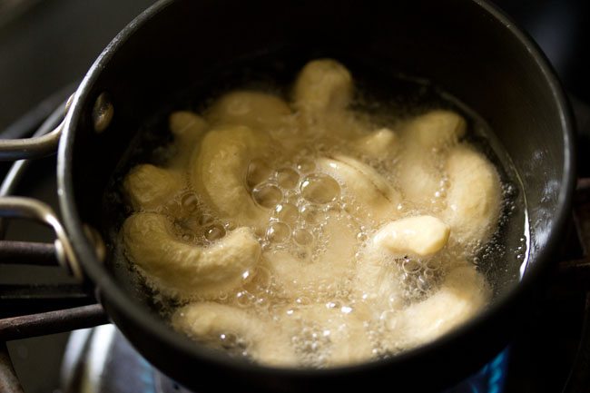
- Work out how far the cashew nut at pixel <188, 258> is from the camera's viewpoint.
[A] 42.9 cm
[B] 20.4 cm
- [B] 20.4 cm
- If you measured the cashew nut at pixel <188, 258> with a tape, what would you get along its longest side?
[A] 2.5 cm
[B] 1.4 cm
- [A] 2.5 cm
